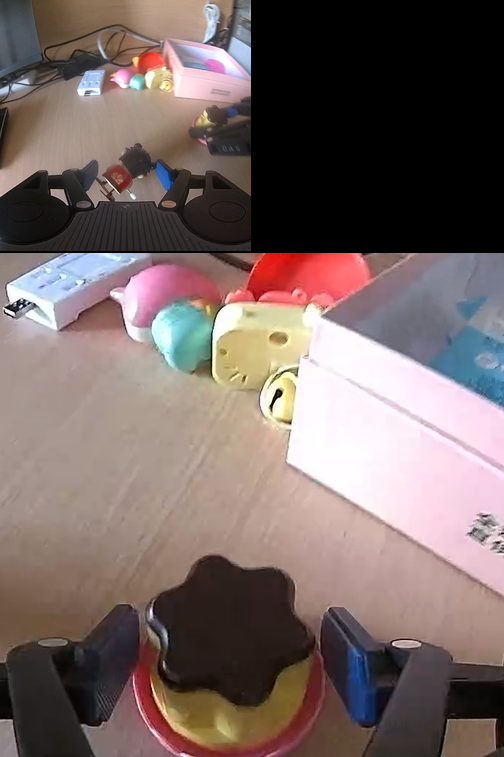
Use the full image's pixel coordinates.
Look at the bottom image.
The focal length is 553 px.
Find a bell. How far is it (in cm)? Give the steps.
Pixel: (279, 391)
Edge pixels: (273, 424), (280, 370)
Span in the image = √((280 − 273)² + (424 − 370)²) = 54 px
Physical span ≈ 2.3 cm
Depth = focal length × physical span ÷ span in the image = 553 × 2.3 ÷ 54 = 23.6 cm
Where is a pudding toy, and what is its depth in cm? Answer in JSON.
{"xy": [227, 663], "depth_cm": 11.1}
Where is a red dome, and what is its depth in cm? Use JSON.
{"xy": [308, 263], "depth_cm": 25.5}
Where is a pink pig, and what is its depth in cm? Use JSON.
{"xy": [165, 292], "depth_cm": 24.2}
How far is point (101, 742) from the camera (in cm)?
14.2
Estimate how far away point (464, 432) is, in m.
0.155
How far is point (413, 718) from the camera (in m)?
0.071
